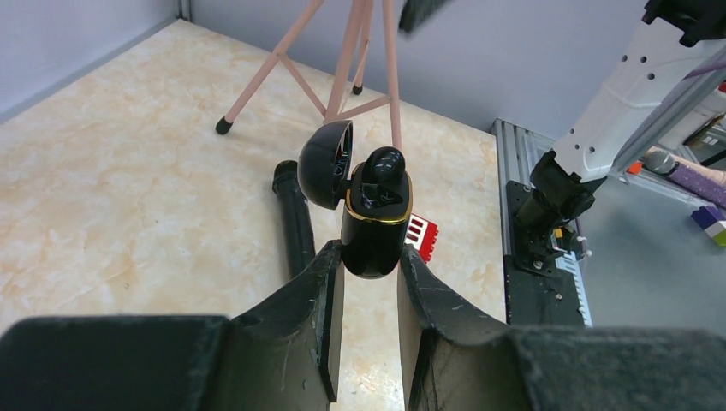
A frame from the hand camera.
Camera-to-pixel 657,177 range?
A. 331 centimeters B. 168 centimeters C. 85 centimeters
Answer:
C.
Which of pixel 444,288 and pixel 242,336 is the camera farther from?
A. pixel 444,288 B. pixel 242,336
Answer:
A.
Need to know if pixel 553,377 is further from the camera than pixel 690,64.
A. No B. Yes
Answer:
A.
What's the distance from my viewpoint to pixel 138,122?
A. 97 centimeters B. 54 centimeters
Answer:
B.
